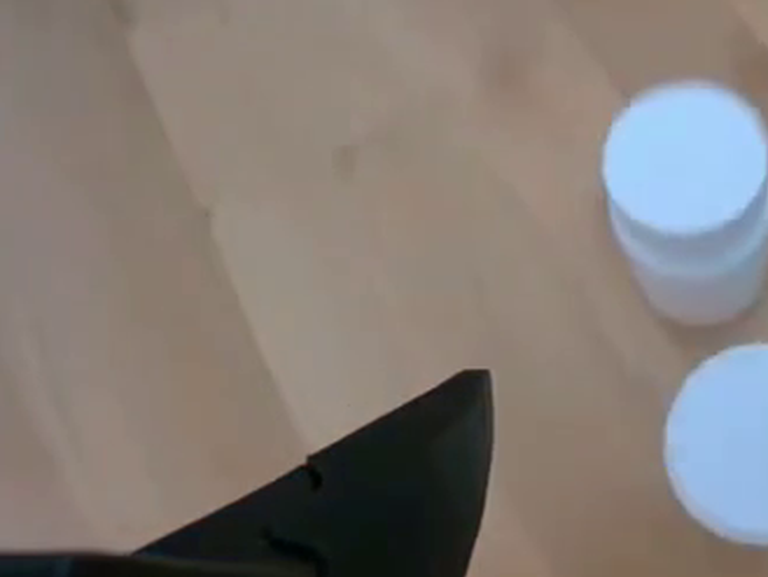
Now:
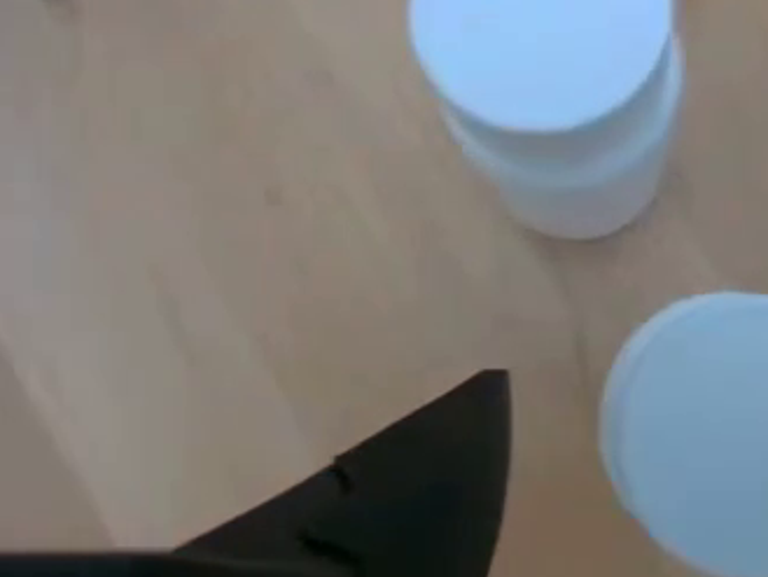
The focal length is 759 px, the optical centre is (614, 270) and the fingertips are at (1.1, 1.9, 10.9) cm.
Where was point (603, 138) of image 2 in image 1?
[723, 241]
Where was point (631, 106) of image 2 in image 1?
[742, 219]
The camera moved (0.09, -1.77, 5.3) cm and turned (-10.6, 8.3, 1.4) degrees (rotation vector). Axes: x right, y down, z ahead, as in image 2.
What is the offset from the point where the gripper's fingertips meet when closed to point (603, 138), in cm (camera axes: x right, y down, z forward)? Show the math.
Same point in image 1: (723, 241)
Lens distortion: small
Corrected for the turn = (723, 241) rotated by (10.6, -8.3, -1.4) degrees = (611, 97)
Disparity in y = 97 − 138 = -41 px
Pixels from centre = 97 − 270 = -173 px
Depth = (focal length × move down − pixels from centre × move ahead) ÷ disparity = (759 × (-1.77) − (-173) × 5.3) ÷ (-41) = (-1343.43 − (-916.9)) ÷ (-41) = -426.53 ÷ (-41) = 10.4 cm
Right of the camera = (x − centre x) × depth ÷ focal length = (603 − 614) × 10.4 ÷ 759 = -0.2 cm
Down from the camera = (y − centre y) × depth ÷ focal length = (138 − 270) × 10.4 ÷ 759 = -1.8 cm
From the fingertips = (right, down, depth) − fingertips = (-0.2, -1.8, 10.4) − (1.1, 1.9, 10.9) = (-1.3, -3.7, -0.5) cm
Between the fingers? no
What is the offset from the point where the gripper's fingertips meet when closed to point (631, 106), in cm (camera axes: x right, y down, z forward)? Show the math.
Same point in image 1: (742, 219)
Lens distortion: small
Corrected for the turn = (742, 219) rotated by (10.6, -8.3, -1.4) degrees = (630, 74)
Disparity in y = 74 − 106 = -32 px
Pixels from centre = 74 − 270 = -196 px
Depth = (focal length × move down − pixels from centre × move ahead) ÷ disparity = (759 × (-1.77) − (-196) × 5.3) ÷ (-32) = (-1343.43 − (-1038.8)) ÷ (-32) = -304.63 ÷ (-32) = 9.5 cm
Right of the camera = (x − centre x) × depth ÷ focal length = (631 − 614) × 9.5 ÷ 759 = 0.2 cm
Down from the camera = (y − centre y) × depth ÷ focal length = (106 − 270) × 9.5 ÷ 759 = -2.1 cm
From the fingertips = (right, down, depth) − fingertips = (0.2, -2.1, 9.5) − (1.1, 1.9, 10.9) = (-0.9, -4.0, -1.4) cm
Between the fingers? no
